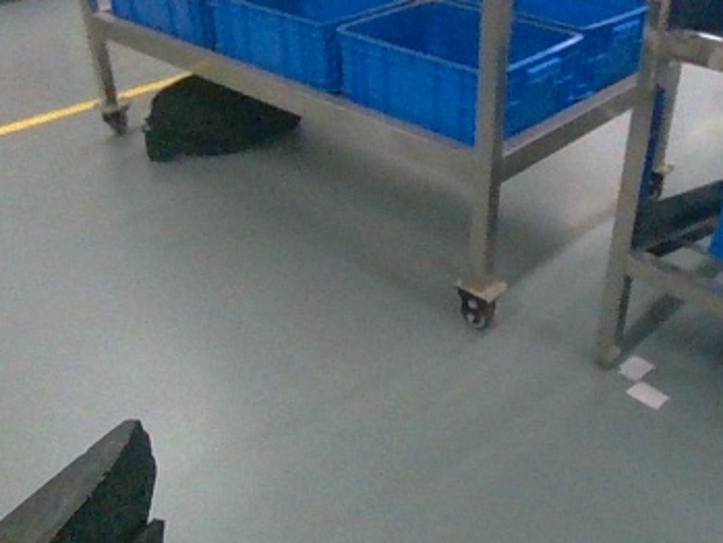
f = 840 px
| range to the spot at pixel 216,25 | 210 cm |
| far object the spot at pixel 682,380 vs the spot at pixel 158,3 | the spot at pixel 158,3 |
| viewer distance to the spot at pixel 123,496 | 9 cm |
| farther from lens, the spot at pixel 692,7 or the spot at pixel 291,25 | the spot at pixel 291,25 |
